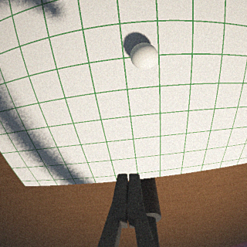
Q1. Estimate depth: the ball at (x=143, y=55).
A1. 23.6 centimetres.

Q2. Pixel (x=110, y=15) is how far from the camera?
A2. 23.8 centimetres.

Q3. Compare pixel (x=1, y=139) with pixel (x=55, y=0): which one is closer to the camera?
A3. Pixel (x=55, y=0).

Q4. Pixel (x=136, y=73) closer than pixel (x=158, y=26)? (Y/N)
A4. N.

